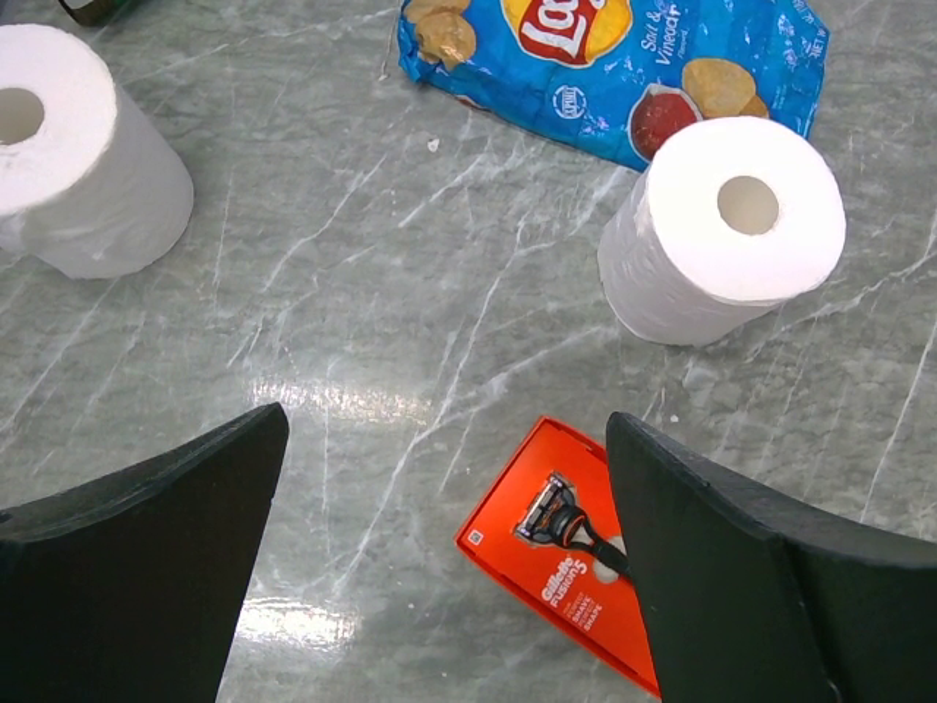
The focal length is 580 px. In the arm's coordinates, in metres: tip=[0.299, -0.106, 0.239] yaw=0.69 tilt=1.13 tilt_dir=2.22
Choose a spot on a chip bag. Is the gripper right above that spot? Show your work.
Chip bag: pixel (603, 76)
Going straight down, the gripper lands at: (428, 469)
Error right in the image ≈ 0.114 m
Error up in the image ≈ 0.270 m
Image right, in the arm's axes = (cos(yaw), sin(yaw)) = (cos(0.69), sin(0.69)) = (0.771, 0.637)
Image up, in the arm's axes = (-sin(yaw), cos(yaw)) = (-0.637, 0.771)
Move = error right × image right + error up × image up = 0.114 × (0.771, 0.637) + 0.270 × (-0.637, 0.771) = (-0.084, 0.281) m
Target = tip + move = (0.299, -0.106) + (-0.084, 0.281) = (0.215, 0.175) m
Distance to move = √((-0.084)² + 0.281²) = 0.293 m
Lined up (within 0.02 m)? 0.293 ≥ 0.02, so no
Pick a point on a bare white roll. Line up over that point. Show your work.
Bare white roll: pixel (95, 189)
Going straight down, the gripper lands at: (428, 469)
Error right in the image ≈ -0.185 m
Error up in the image ≈ 0.139 m
Image right, in the arm's axes = (cos(yaw), sin(yaw)) = (cos(0.69), sin(0.69)) = (0.771, 0.637)
Image up, in the arm's axes = (-sin(yaw), cos(yaw)) = (-0.637, 0.771)
Move = error right × image right + error up × image up = -0.185 × (0.771, 0.637) + 0.139 × (-0.637, 0.771) = (-0.231, -0.011) m
Target = tip + move = (0.299, -0.106) + (-0.231, -0.011) = (0.068, -0.117) m
Distance to move = √((-0.231)² + (-0.011)²) = 0.231 m
Already lined up (within 0.02 m)? 0.231 ≥ 0.02, so no
